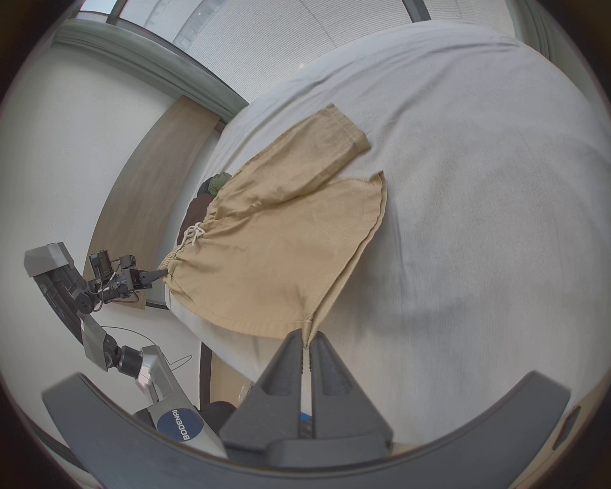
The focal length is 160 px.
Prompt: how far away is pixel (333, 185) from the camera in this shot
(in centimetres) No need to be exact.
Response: 26

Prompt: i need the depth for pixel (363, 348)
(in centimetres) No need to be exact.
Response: 17

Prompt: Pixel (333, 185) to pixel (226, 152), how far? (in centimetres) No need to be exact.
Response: 79

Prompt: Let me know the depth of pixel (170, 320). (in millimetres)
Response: 825

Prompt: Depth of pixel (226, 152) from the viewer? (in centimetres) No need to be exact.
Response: 76

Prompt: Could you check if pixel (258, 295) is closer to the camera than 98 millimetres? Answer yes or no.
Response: no

